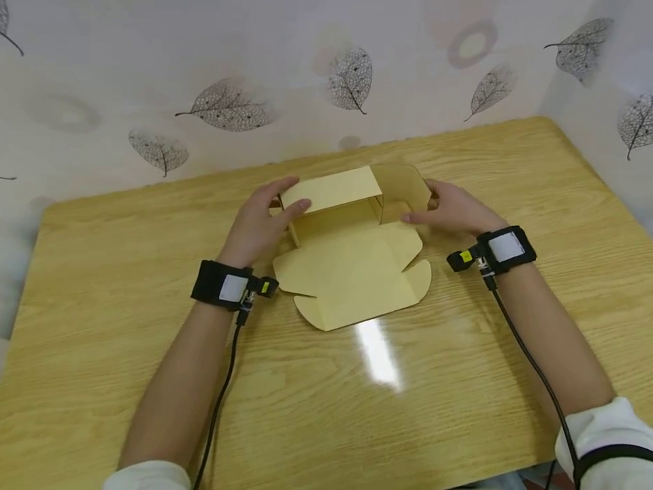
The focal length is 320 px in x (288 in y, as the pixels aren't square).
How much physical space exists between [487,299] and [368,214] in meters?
0.241

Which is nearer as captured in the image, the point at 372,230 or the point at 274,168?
the point at 372,230

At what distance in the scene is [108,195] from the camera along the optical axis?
0.625m

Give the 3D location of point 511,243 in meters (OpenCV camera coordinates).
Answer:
(0.225, -0.002, 0.376)

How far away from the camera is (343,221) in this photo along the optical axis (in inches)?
21.69

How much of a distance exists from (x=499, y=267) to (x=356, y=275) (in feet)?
0.668

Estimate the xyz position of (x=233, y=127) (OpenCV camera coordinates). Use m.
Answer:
(-0.149, -0.210, 0.532)

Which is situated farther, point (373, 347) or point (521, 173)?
point (521, 173)

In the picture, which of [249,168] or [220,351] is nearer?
[220,351]

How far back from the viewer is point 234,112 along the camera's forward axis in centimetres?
50.4

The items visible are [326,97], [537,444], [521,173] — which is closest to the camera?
[537,444]

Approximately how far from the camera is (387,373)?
0.426 meters

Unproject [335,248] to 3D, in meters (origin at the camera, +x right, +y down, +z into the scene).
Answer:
(0.016, 0.007, 0.530)

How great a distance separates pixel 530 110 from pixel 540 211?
0.247 meters

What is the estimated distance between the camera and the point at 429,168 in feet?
1.931

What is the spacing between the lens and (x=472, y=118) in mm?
607

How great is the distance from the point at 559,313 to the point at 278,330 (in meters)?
0.363

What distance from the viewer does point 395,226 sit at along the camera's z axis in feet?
1.754

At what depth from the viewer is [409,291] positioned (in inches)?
18.80

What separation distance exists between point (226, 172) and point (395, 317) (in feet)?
1.418

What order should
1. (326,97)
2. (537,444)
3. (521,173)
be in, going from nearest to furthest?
(537,444) → (326,97) → (521,173)

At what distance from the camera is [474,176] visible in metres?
0.567

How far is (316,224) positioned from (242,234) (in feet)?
0.567
